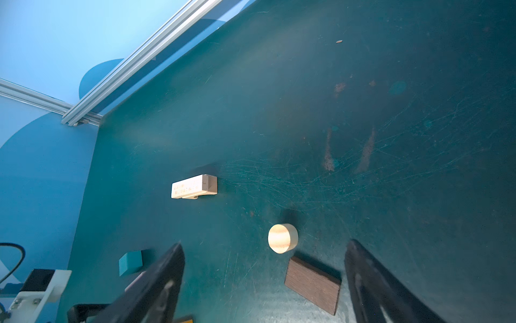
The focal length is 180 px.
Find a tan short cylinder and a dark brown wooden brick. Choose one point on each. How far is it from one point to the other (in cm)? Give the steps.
Tan short cylinder: at (283, 237), depth ≈ 22.1 cm
Dark brown wooden brick: at (307, 279), depth ≈ 21.0 cm
Gap in the image plane ≈ 4.9 cm
Depth gap = 22.1 - 21.0 = 1.1 cm
Distance = √(gap in the image plane² + depth gap²) = √(4.9² + 1.1²) = 5.0 cm
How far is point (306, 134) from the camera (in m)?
0.27
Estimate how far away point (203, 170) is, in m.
0.36
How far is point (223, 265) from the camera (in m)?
0.29
